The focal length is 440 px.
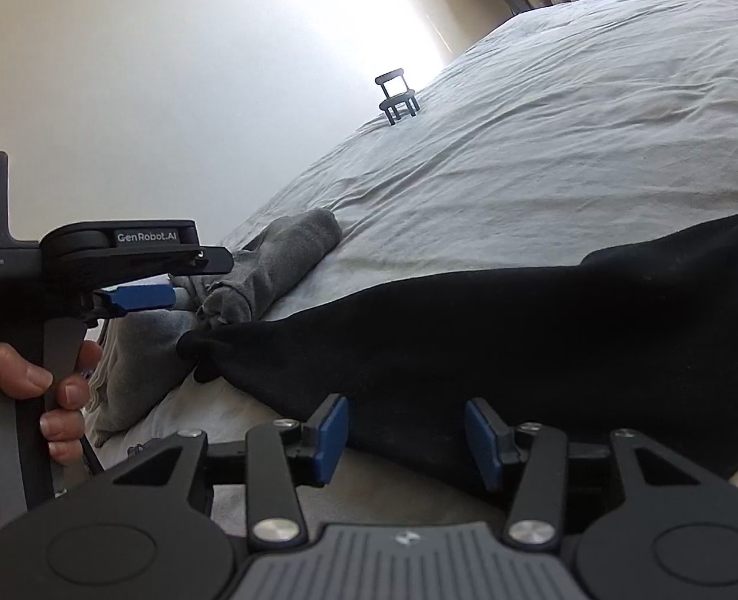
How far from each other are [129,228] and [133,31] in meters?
1.637

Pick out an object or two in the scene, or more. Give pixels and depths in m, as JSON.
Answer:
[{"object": "ribbed grey plastic housing", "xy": [401, 585], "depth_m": 0.047}]

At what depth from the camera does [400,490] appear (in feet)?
0.515

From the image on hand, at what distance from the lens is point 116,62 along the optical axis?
1237 millimetres

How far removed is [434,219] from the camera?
1.150 feet

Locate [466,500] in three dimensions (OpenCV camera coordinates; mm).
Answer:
(32, 68, 134)

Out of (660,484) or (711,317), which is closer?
(660,484)

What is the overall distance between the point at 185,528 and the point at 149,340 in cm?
38.9

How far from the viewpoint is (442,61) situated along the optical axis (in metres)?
1.927

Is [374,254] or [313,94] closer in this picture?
[374,254]

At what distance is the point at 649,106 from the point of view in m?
0.281

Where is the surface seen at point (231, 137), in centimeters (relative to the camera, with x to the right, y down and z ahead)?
(-52.7, -60.9, 151.3)

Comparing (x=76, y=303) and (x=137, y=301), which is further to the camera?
(x=137, y=301)

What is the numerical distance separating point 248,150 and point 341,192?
1096 millimetres

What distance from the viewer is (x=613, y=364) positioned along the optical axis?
12.5 cm

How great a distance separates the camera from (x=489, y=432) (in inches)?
3.91

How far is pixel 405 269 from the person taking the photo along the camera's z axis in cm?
31.5

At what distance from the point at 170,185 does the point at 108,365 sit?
1.183 m
